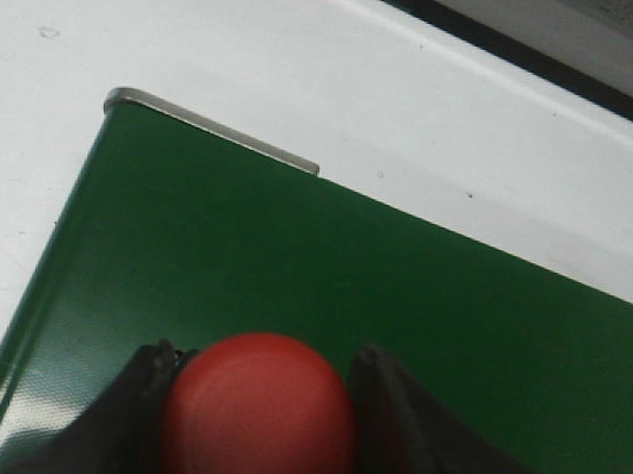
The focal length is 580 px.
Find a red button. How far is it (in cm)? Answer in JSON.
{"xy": [258, 426], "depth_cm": 10.7}
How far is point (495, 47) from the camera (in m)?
0.373
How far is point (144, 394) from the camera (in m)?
0.098
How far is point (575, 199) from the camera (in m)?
0.350
